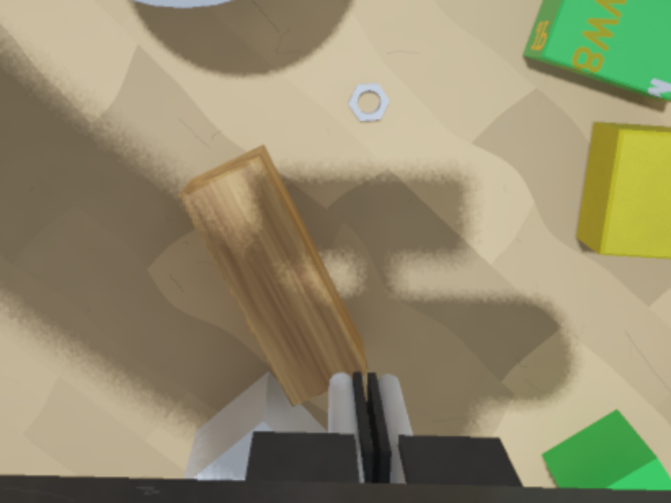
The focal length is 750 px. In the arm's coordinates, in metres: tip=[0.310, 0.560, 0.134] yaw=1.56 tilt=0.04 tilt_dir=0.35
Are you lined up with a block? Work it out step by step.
Block: at (275, 273)
Going straight down, the gripper lands at: (330, 198)
Error right in the image ≈ -0.020 m
Error up in the image ≈ -0.021 m
Image right, in the arm's axes = (cos(yaw), sin(yaw)) = (cos(1.56), sin(1.56)) = (0.011, 1.000)
Image up, in the arm's axes = (-sin(yaw), cos(yaw)) = (-1.000, 0.011)
Move = error right * image right + error up * image up = -0.020 * (0.011, 1.000) + (-0.021) * (-1.000, 0.011) = (0.021, -0.020) m
Target = tip + move = (0.310, 0.560) + (0.021, -0.020) = (0.331, 0.540) m
Distance to move = sqrt(0.021^2 + (-0.020)^2) = 0.029 m
Lined up (within 0.02 m)? 0.029 >= 0.02, so no
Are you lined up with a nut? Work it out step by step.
Nut: at (374, 113)
Going straight down, the gripper lands at: (330, 198)
Error right in the image ≈ 0.015 m
Error up in the image ≈ 0.033 m
Image right, in the arm's axes = (cos(yaw), sin(yaw)) = (cos(1.56), sin(1.56)) = (0.011, 1.000)
Image up, in the arm's axes = (-sin(yaw), cos(yaw)) = (-1.000, 0.011)
Move = error right * image right + error up * image up = 0.015 * (0.011, 1.000) + 0.033 * (-1.000, 0.011) = (-0.033, 0.015) m
Target = tip + move = (0.310, 0.560) + (-0.033, 0.015) = (0.277, 0.575) m
Distance to move = sqrt((-0.033)^2 + 0.015^2) = 0.036 m
Lined up (within 0.02 m)? 0.036 >= 0.02, so no
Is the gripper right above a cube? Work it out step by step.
Cube: at (608, 458)
Going straight down, the gripper lands at: (330, 198)
Error right in the image ≈ 0.110 m
Error up in the image ≈ -0.094 m
Image right, in the arm's axes = (cos(yaw), sin(yaw)) = (cos(1.56), sin(1.56)) = (0.011, 1.000)
Image up, in the arm's axes = (-sin(yaw), cos(yaw)) = (-1.000, 0.011)
Move = error right * image right + error up * image up = 0.110 * (0.011, 1.000) + (-0.094) * (-1.000, 0.011) = (0.095, 0.109) m
Target = tip + move = (0.310, 0.560) + (0.095, 0.109) = (0.405, 0.669) m
Distance to move = sqrt(0.095^2 + 0.109^2) = 0.145 m
Lined up (within 0.02 m)? 0.145 >= 0.02, so no
